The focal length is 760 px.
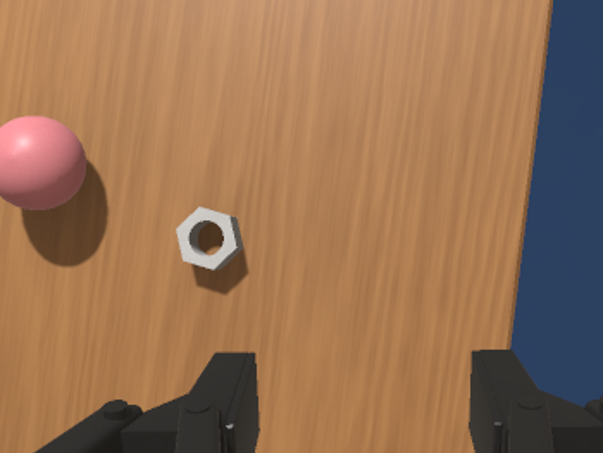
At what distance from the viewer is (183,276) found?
36.8 centimetres

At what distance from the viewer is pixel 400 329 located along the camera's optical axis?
0.350 metres

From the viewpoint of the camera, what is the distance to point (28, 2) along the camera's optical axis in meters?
0.387

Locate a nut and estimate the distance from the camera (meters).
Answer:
[192, 238], 0.359 meters

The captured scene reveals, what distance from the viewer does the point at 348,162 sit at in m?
0.358

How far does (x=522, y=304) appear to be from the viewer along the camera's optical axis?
1064 mm

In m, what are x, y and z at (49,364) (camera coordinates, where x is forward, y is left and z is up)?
(0.377, 0.120, -0.066)

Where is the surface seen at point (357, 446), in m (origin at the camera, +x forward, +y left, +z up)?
(0.351, -0.026, -0.102)

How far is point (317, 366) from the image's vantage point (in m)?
0.356

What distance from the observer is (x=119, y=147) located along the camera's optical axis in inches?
14.81

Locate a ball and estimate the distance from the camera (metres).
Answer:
(35, 162), 0.339 metres

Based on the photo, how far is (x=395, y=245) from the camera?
35.2 centimetres
